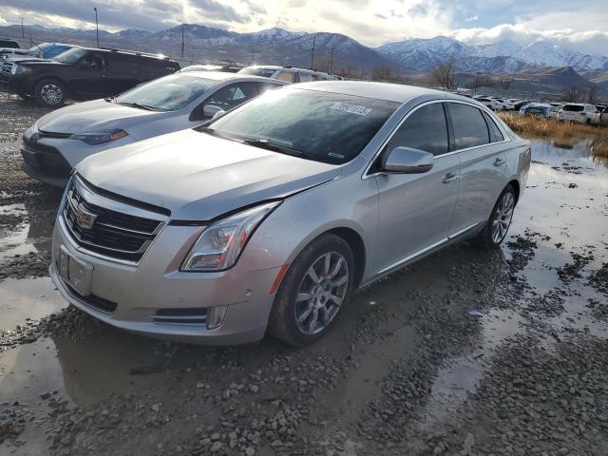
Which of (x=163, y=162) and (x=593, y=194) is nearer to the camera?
(x=163, y=162)

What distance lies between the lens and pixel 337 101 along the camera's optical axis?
4043mm

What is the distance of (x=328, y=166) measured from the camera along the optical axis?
3.25 metres

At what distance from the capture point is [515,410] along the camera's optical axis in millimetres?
2840

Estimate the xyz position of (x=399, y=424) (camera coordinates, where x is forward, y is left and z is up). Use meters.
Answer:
(2.62, -0.52, -1.07)

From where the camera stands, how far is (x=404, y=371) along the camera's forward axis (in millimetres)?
3092

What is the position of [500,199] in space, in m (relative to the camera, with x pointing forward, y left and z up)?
(5.21, -2.13, 0.31)

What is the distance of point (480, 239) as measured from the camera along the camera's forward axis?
5285mm

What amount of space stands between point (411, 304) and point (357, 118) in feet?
5.22

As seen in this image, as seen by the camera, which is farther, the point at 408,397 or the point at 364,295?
the point at 364,295

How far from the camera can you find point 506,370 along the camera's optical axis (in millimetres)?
3250

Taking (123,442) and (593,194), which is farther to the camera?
(593,194)

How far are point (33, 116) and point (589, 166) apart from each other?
14.5 m

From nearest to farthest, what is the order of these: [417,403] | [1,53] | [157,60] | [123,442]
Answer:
[123,442]
[417,403]
[157,60]
[1,53]

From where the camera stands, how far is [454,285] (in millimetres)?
4488

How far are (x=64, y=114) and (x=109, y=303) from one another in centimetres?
395

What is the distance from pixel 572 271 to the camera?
514 cm

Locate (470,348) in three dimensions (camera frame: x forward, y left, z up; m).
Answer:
(3.47, -1.20, -0.87)

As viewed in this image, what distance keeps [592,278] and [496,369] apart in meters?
2.49

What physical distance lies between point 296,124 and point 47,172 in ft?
10.3

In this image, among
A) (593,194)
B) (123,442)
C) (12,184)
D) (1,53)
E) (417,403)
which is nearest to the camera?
(123,442)

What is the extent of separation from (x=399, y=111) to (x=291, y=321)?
6.21 feet

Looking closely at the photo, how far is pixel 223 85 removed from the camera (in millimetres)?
6410
